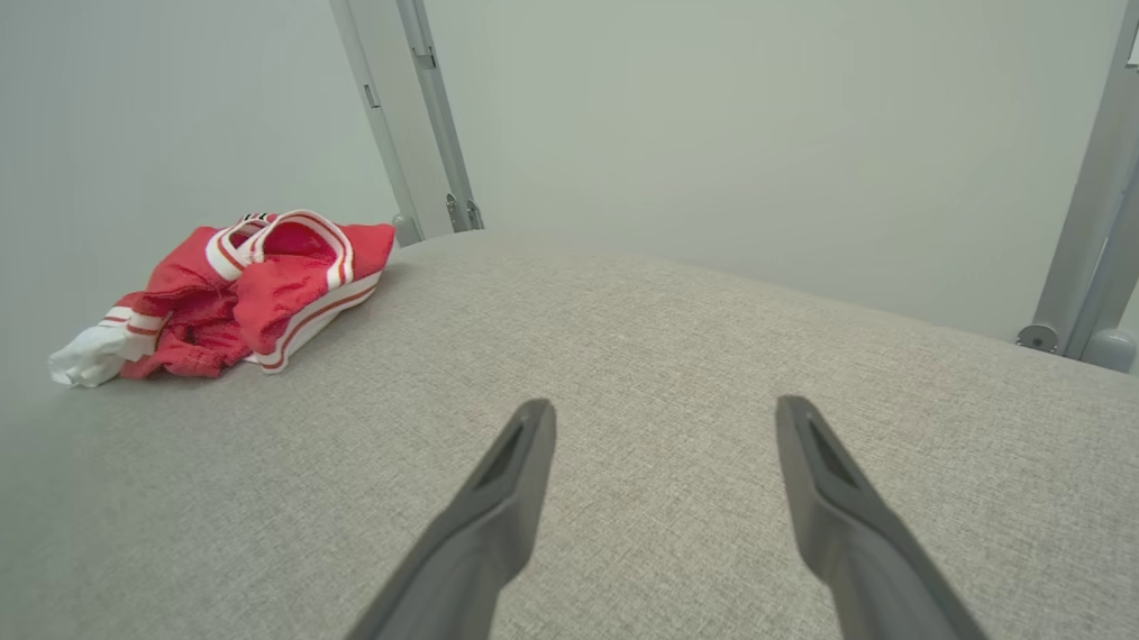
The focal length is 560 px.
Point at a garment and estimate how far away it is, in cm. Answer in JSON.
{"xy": [229, 293], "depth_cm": 35.5}
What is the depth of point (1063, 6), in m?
0.420
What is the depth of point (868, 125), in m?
0.557
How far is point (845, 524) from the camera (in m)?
0.080
